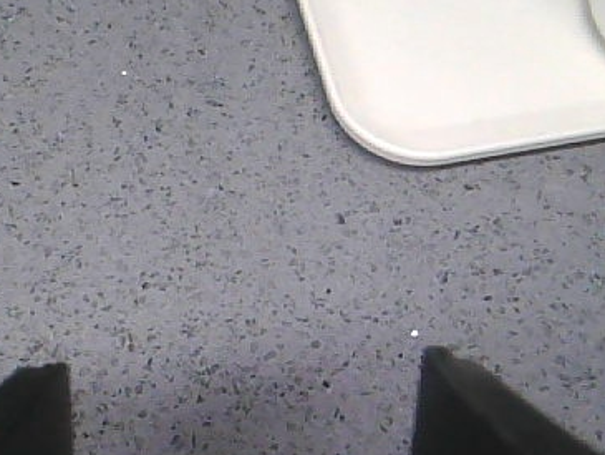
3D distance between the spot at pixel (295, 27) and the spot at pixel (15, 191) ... 127 mm
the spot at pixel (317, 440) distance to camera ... 252 mm
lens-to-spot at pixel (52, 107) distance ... 292 mm
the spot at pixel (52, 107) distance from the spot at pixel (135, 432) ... 123 mm
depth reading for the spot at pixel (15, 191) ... 275 mm
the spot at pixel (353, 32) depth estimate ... 325 mm
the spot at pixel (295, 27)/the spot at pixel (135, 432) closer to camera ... the spot at pixel (135, 432)
